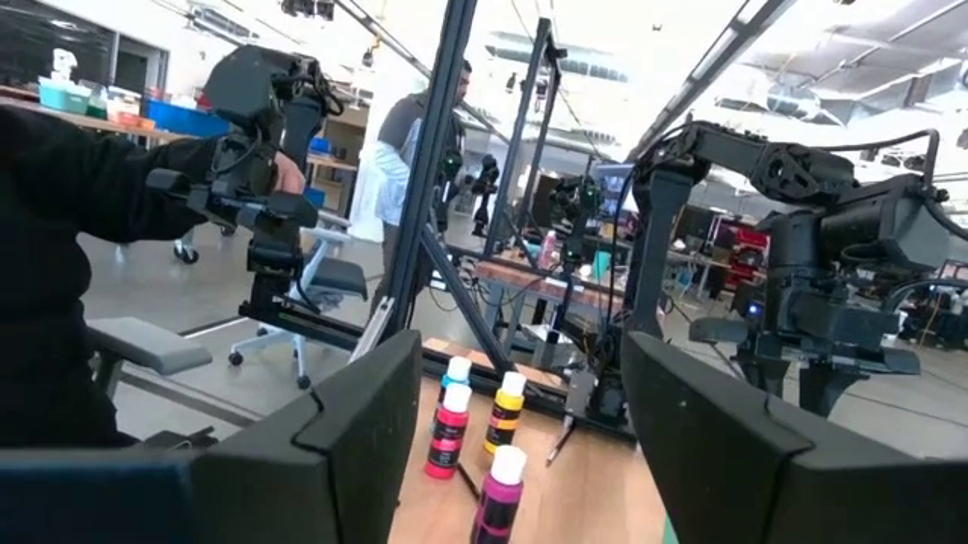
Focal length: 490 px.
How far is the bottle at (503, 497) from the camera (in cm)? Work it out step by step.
Actual span ≈ 3.1 cm
Edge pixels: (482, 492), (519, 501)
Span in the image = √((519 - 482)² + (501 - 492)²) = 38 px
Depth = focal length · actual span / span in the image = 490 · 3.1 / 38 = 40.0 cm
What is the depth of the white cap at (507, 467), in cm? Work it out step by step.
Actual span ≈ 3.1 cm
Edge pixels: (503, 484), (513, 446)
Span in the image = √((513 - 503)² + (484 - 446)²) = 39 px
Depth = focal length · actual span / span in the image = 490 · 3.1 / 39 = 38.9 cm
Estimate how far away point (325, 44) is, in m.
5.167
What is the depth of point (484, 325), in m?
0.769
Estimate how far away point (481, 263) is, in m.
2.091
